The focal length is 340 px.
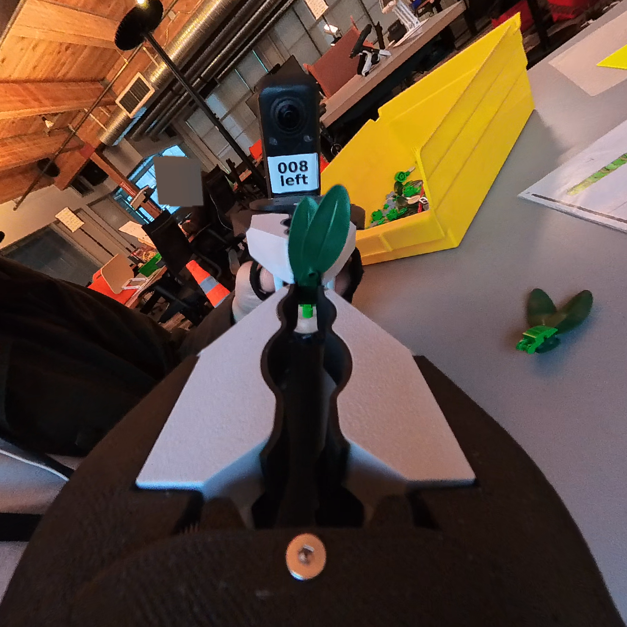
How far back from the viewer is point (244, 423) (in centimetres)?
7.5

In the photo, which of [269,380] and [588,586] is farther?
[269,380]

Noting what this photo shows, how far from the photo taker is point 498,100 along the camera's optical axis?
0.366m

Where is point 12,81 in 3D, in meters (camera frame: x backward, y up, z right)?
(-4.263, 2.861, -3.737)

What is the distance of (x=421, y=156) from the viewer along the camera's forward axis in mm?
277

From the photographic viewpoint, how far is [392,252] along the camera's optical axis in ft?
1.226

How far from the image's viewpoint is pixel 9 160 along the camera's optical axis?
4.882 metres

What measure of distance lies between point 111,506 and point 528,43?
4426 millimetres

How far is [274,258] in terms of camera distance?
0.543ft

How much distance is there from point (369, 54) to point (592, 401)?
1.932m

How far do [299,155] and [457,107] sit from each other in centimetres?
15.9

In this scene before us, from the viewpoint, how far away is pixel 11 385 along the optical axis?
0.253 meters

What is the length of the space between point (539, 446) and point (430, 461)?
0.452 feet

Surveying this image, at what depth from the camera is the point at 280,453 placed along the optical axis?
7.6cm

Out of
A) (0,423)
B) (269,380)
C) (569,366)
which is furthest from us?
(0,423)

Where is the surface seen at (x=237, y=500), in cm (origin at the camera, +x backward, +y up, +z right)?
(-6.8, -3.8, -1.6)

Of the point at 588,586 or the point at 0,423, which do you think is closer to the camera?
the point at 588,586

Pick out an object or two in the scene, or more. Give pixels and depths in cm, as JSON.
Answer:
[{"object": "yellow bin", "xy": [468, 159], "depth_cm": 32.9}, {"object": "leaves", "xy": [319, 234], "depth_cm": 13.0}]
